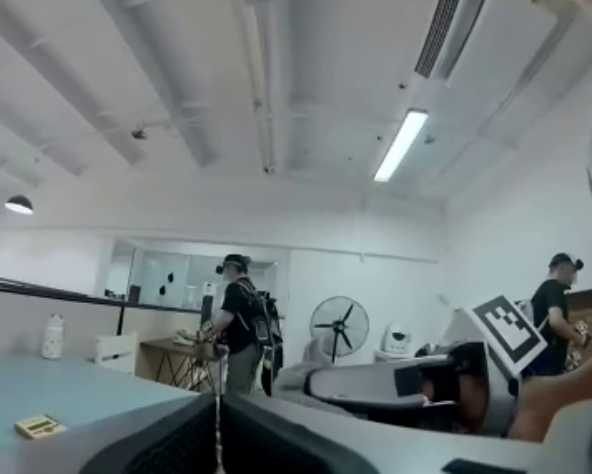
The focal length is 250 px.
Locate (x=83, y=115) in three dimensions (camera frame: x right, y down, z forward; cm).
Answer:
(-285.5, -191.5, 261.1)

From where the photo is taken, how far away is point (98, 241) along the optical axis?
361.6 centimetres

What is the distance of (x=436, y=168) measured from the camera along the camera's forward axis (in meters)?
3.718

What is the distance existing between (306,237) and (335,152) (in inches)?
52.88

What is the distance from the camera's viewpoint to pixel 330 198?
13.946ft

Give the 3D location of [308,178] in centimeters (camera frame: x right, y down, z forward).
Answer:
(22.5, -97.7, 434.2)

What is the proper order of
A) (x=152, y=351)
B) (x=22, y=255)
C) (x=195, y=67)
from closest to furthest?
(x=152, y=351) → (x=195, y=67) → (x=22, y=255)

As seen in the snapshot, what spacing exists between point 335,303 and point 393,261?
4.059 ft

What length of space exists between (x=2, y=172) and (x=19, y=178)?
0.372 metres

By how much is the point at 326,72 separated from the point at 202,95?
5.016 ft

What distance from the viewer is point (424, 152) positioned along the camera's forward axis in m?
3.462

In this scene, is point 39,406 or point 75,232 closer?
point 39,406

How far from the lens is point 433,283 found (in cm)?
393.4

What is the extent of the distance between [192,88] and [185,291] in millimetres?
3775

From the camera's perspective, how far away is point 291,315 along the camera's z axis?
3.637m

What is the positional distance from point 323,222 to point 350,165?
986mm

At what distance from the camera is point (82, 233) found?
3.587m

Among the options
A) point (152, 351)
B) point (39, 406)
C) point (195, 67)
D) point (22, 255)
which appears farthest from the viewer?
point (22, 255)

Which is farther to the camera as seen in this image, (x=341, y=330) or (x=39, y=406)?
(x=341, y=330)

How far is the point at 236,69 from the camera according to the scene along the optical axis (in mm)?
2524

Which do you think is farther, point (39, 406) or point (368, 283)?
point (368, 283)

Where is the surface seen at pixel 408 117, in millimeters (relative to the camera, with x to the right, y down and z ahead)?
(1036, -1059, 2230)

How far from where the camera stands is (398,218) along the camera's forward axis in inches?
166.47
